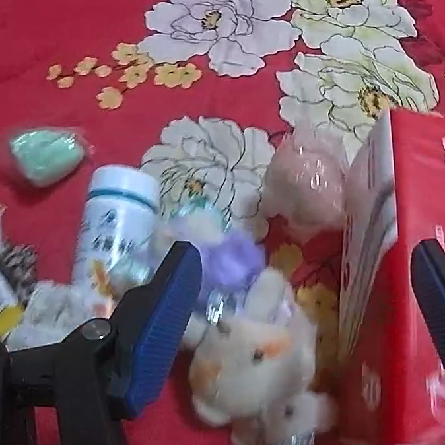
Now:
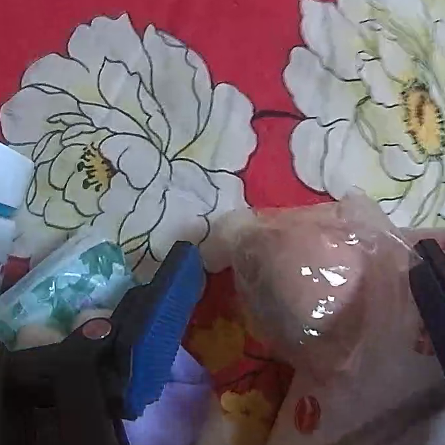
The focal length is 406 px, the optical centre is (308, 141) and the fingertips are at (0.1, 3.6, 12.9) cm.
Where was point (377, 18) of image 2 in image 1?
[329, 64]
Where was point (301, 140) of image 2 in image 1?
[300, 140]
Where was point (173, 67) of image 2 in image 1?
[219, 130]
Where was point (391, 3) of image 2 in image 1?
[336, 53]
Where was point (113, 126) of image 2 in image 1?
[196, 166]
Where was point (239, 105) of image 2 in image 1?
[259, 135]
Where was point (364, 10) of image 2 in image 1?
[318, 64]
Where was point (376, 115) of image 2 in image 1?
[343, 114]
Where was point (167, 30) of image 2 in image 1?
[210, 116]
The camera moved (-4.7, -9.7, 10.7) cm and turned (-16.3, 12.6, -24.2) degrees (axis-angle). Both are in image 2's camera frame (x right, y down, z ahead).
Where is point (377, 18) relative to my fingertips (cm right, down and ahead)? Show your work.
Match in image 1: (329, 64)
Lens distortion: small
With the camera's turn undone = (329, 64) rotated by (16.3, -12.6, 24.2) degrees = (298, -65)
Disparity in y = -65 − 18 = -83 px
Pixels from centre = -65 − 141 = -206 px
Depth = (focal length × move down − pixels from centre × move ahead) ÷ disparity = (406 × (-9.7) − (-206) × 10.7) ÷ (-83) = (-3938.2 − (-2204.2)) ÷ (-83) = -1734 ÷ (-83) = 20.9 cm
Right of the camera ≈ 3.7 cm
Down from the camera ≈ -6.7 cm
From the fingertips = (right, down, depth) − fingertips = (3.7, -6.7, 20.9) − (0.1, 3.6, 12.9) = (3.6, -10.3, 8.0) cm
If I closed now, would that point be between the fingertips? no
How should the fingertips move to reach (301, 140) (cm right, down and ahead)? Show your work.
Match in image 1: (300, 140)
Lens distortion: small
With the camera's turn undone = (300, 140) rotated by (16.3, -12.6, 24.2) degrees = (235, -1)
Disparity in y = -1 − 140 = -141 px
Pixels from centre = -1 − 141 = -142 px
Depth = (focal length × move down − pixels from centre × move ahead) ÷ disparity = (406 × (-9.7) − (-142) × 10.7) ÷ (-141) = (-3938.2 − (-1519.4)) ÷ (-141) = -2418.8 ÷ (-141) = 17.2 cm
Right of the camera = (x − centre x) × depth ÷ focal length = (301 − 308) × 17.2 ÷ 406 = -0.3 cm
Down from the camera = (y − centre y) × depth ÷ focal length = (140 − 141) × 17.2 ÷ 406 = 0.0 cm
From the fingertips = (right, down, depth) − fingertips = (-0.3, 0.0, 17.2) − (0.1, 3.6, 12.9) = (-0.4, -3.6, 4.3) cm
If I closed now, would that point be between the fingertips? no
